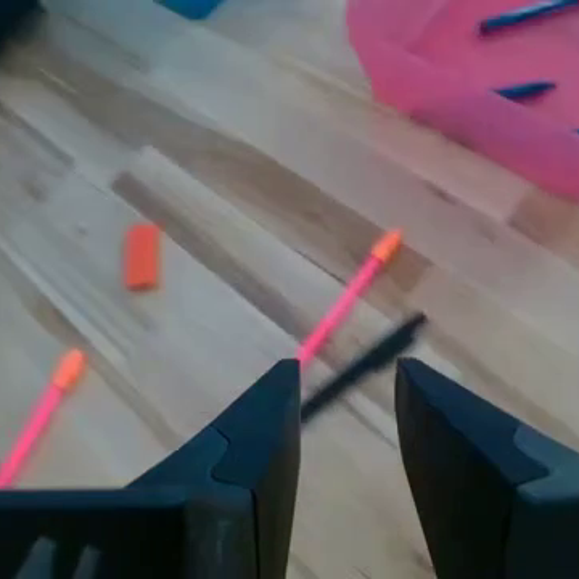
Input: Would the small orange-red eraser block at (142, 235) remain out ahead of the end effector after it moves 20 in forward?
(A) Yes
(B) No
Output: (B) No
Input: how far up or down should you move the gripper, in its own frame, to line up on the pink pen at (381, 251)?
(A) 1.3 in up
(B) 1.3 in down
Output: (B) 1.3 in down
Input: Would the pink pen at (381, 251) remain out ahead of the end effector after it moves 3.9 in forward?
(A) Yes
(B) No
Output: (A) Yes
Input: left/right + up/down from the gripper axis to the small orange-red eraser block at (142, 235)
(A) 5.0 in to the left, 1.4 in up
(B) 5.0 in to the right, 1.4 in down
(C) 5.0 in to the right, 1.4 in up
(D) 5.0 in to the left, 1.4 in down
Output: (D) 5.0 in to the left, 1.4 in down
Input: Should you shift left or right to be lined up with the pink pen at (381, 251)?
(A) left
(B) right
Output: (B) right
